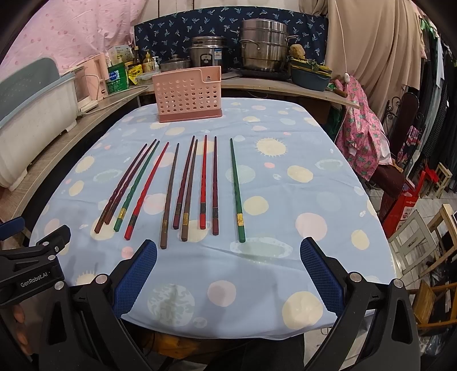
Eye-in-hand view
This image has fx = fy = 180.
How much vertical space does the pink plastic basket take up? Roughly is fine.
It's 13 cm tall.
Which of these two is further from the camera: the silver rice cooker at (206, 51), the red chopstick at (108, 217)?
Probably the silver rice cooker.
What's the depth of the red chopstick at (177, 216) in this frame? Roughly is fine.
The camera is 23 cm from the red chopstick at (177, 216).
